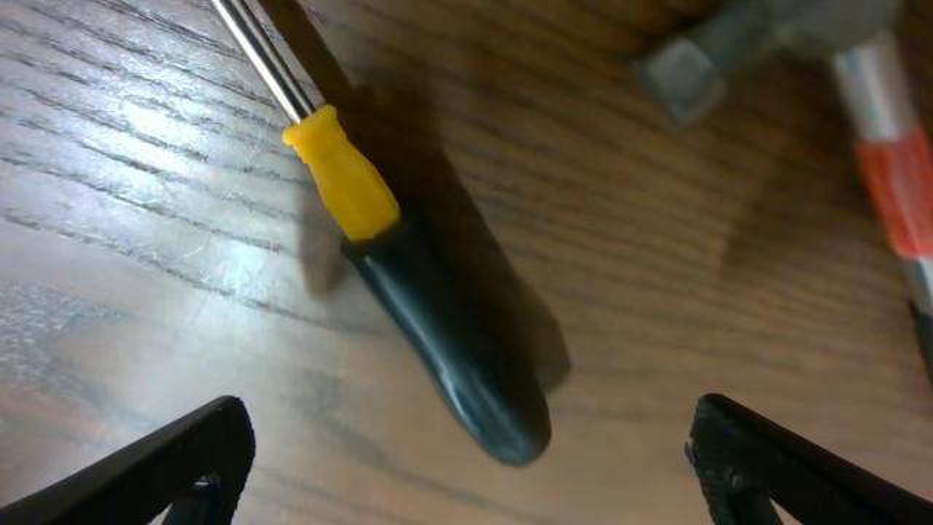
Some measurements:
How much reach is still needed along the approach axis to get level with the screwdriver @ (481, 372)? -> 1.5 centimeters.
